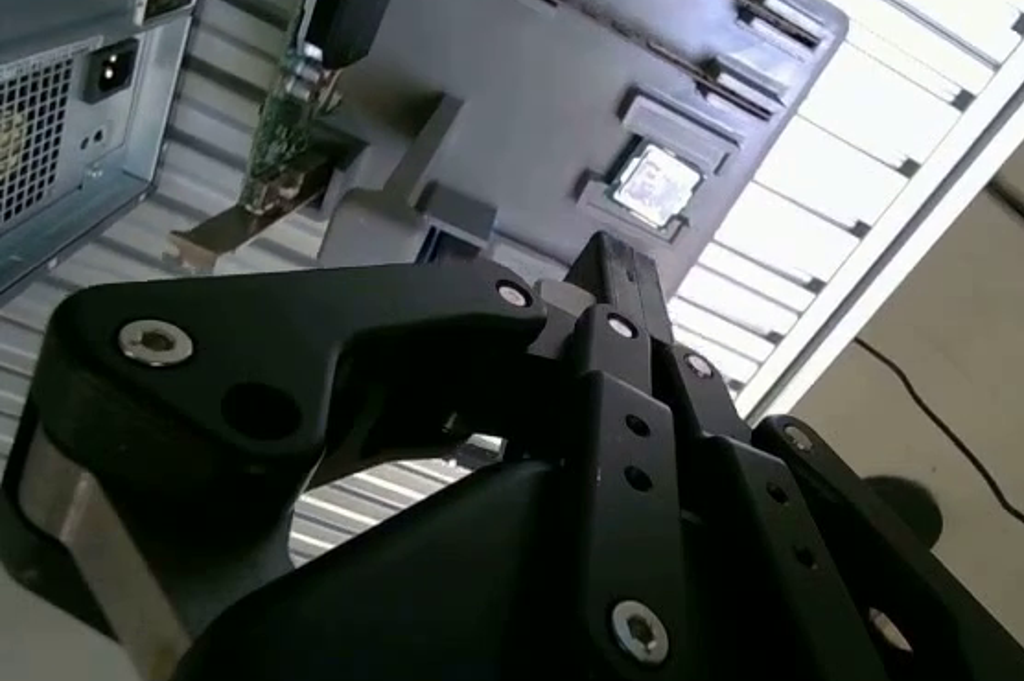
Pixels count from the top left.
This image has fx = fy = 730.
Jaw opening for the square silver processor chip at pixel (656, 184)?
Something like 0.035 metres.

